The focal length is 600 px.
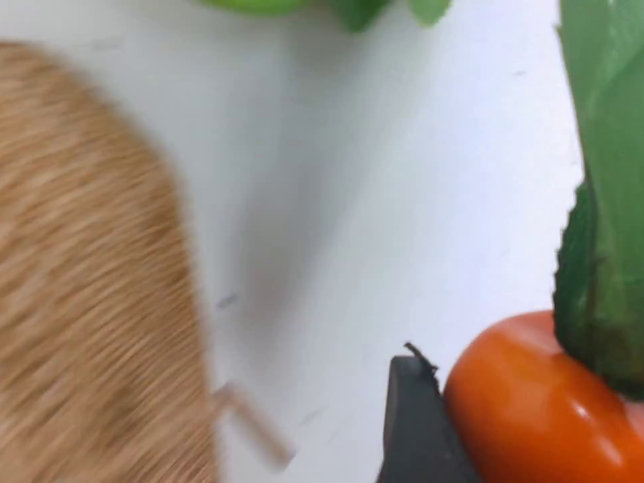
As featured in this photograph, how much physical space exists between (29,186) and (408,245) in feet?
0.409

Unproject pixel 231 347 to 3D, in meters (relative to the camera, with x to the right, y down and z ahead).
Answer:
(-0.039, 0.045, 0.257)

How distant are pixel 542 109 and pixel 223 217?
4.70 inches

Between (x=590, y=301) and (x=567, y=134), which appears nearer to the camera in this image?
(x=590, y=301)

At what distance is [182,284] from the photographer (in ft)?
0.708

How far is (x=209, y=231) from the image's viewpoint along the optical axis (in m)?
0.239

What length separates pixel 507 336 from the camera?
0.292ft

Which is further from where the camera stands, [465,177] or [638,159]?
[465,177]

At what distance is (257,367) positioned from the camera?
25.6 centimetres

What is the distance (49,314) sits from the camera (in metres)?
0.147

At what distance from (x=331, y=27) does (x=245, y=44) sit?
3.1 centimetres

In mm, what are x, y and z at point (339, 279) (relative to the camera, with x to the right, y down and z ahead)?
(7, 14, 230)

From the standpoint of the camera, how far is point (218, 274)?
0.804 ft

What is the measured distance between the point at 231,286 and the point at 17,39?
126 millimetres

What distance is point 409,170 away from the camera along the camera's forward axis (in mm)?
207

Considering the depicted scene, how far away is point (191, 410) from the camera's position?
0.730 feet

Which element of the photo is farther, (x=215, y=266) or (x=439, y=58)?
(x=215, y=266)

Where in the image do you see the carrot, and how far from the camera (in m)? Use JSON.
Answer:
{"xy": [565, 416], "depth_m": 0.078}
